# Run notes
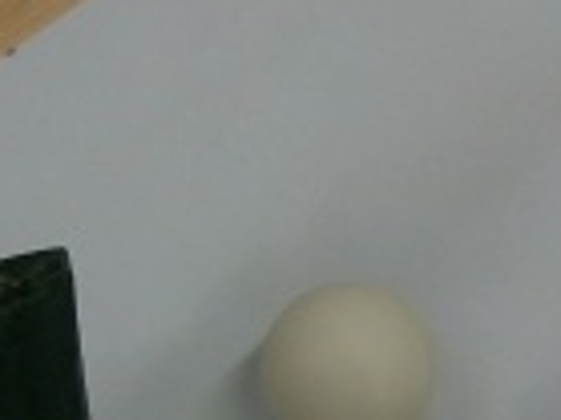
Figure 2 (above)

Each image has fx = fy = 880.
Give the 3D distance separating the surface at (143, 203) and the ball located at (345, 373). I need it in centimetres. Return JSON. {"answer_cm": 10.0}
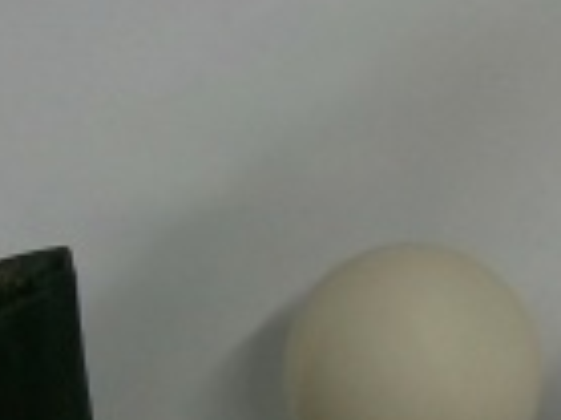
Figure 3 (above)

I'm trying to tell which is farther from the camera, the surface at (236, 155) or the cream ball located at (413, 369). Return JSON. {"answer": "surface at (236, 155)"}
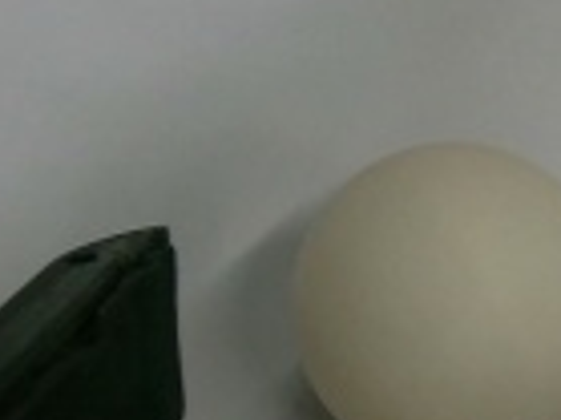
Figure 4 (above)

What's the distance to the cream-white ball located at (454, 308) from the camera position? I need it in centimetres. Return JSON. {"answer_cm": 9.3}
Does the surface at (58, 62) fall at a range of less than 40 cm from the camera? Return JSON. {"answer": true}
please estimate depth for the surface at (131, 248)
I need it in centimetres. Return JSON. {"answer_cm": 9.6}
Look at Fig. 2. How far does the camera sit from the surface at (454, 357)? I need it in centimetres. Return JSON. {"answer_cm": 22.2}
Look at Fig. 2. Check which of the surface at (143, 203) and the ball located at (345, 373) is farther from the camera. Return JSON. {"answer": "surface at (143, 203)"}
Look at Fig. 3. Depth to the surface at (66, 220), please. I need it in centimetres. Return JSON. {"answer_cm": 18.0}
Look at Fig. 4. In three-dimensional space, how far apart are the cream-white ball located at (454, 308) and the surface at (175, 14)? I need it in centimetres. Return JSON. {"answer_cm": 8.2}
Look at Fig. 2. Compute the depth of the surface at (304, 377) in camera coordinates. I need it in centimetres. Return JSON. {"answer_cm": 18.9}
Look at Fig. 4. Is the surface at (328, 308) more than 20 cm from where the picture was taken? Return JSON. {"answer": false}
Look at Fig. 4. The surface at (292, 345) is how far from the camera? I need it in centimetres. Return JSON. {"answer_cm": 12.9}
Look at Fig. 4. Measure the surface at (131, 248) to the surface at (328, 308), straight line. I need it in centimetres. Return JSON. {"answer_cm": 2.2}
